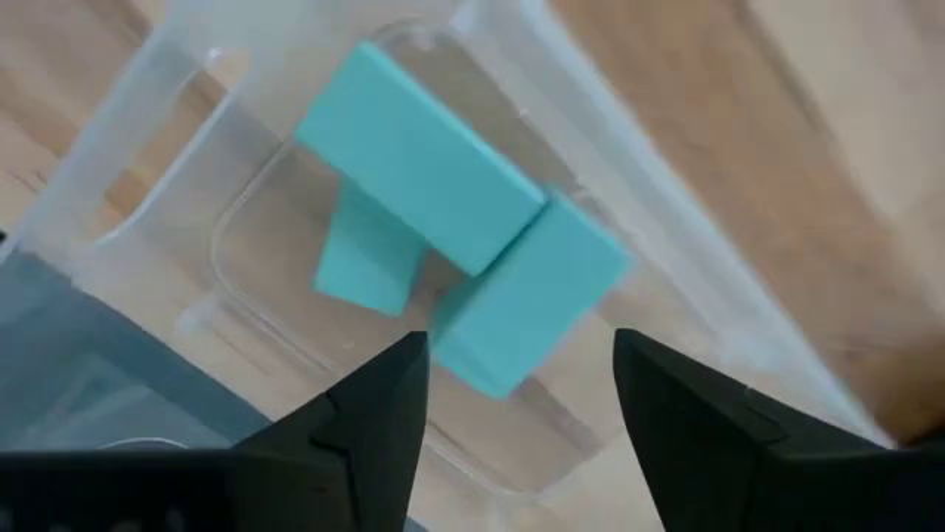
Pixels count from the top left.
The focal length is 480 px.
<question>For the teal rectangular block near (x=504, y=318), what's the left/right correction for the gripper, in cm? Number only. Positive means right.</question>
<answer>-0.4</answer>
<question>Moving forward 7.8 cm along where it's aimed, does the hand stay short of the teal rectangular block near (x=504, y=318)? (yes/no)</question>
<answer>no</answer>
